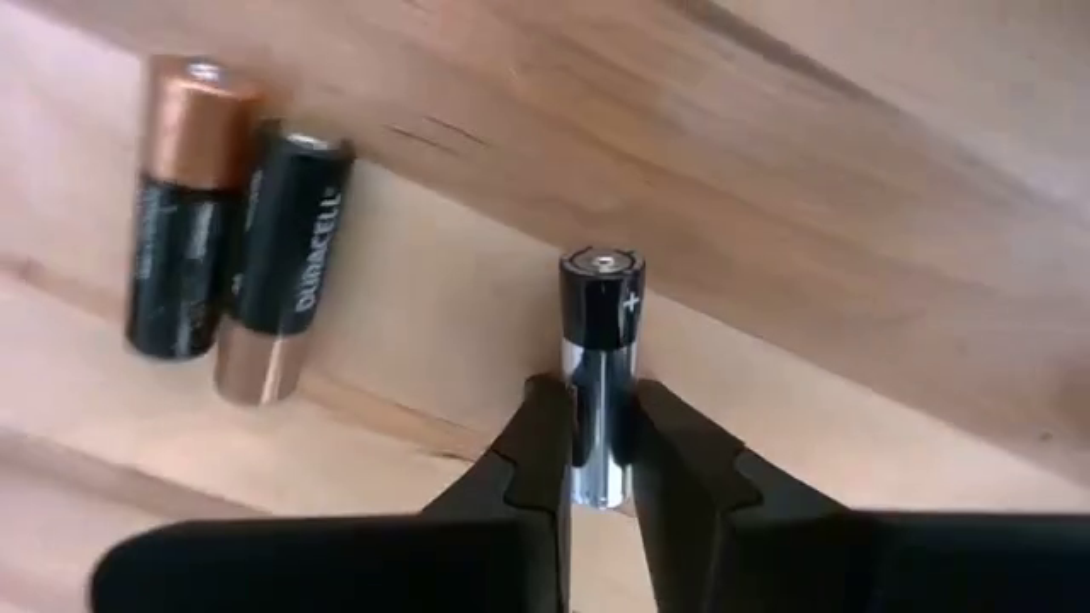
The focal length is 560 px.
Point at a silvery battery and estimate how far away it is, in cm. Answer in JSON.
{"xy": [600, 383], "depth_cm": 9.7}
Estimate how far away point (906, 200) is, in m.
0.10
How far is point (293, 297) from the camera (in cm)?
9.5
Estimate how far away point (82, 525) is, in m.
0.13
